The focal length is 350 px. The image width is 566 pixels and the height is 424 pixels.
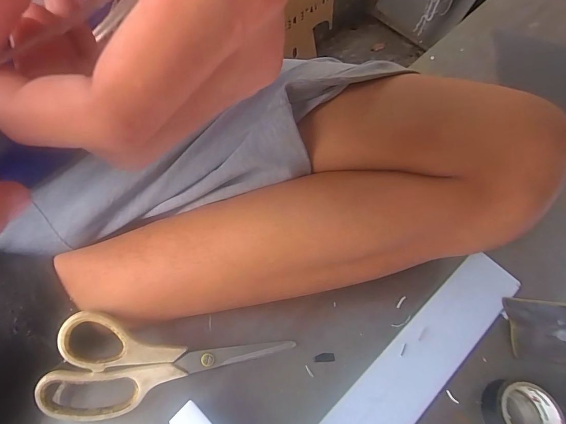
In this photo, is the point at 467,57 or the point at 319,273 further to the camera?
the point at 467,57

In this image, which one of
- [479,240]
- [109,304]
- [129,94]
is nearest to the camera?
[129,94]

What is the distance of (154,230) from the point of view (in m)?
0.267

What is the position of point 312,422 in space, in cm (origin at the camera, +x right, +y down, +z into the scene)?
(2.2, 16.0, 25.5)

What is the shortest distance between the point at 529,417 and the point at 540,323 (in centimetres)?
8.0

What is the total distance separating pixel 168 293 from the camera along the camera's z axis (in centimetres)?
25.1

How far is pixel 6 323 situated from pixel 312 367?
0.755 feet

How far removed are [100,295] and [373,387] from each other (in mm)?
227

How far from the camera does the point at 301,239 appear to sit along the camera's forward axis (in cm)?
24.5

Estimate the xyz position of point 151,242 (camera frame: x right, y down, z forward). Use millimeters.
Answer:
(-102, 23, 259)

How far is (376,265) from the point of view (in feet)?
0.912

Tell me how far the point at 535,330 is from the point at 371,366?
0.152 m

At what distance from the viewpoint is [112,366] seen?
9.23 inches

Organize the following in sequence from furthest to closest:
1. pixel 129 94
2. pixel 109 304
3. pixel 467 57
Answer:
pixel 467 57 → pixel 109 304 → pixel 129 94

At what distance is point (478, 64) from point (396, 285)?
40.7cm

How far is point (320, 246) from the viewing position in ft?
0.815

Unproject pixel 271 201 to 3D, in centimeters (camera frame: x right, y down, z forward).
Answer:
(-0.9, -0.8, 25.5)

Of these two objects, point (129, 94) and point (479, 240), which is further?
point (479, 240)

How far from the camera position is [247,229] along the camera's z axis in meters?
0.248

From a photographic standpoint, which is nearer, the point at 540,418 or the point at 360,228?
the point at 360,228

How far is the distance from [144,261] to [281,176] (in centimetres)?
12.3

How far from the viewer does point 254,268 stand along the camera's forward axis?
0.253 meters

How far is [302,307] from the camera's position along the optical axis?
12.00 inches
